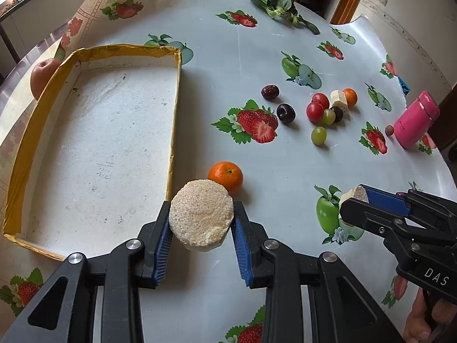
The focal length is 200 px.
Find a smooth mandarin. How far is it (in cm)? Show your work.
Pixel: (225, 177)
Endpoints: (213, 165), (241, 185)
Size in the image = sqrt((241 - 213)**2 + (185 - 165)**2) = 34 px
Actual size ~ 3.5 cm
Distance = focal length * actual size / size in the image = 200 * 3.5 / 34 = 20.6 cm
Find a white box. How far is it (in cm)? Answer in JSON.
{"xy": [115, 143], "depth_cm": 22.8}
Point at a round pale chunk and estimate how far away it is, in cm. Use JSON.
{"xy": [200, 216], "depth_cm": 10.0}
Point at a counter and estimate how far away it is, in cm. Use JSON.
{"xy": [276, 25], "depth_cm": 37.4}
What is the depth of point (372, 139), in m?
0.267
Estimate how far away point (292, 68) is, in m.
0.321
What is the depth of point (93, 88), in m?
0.265
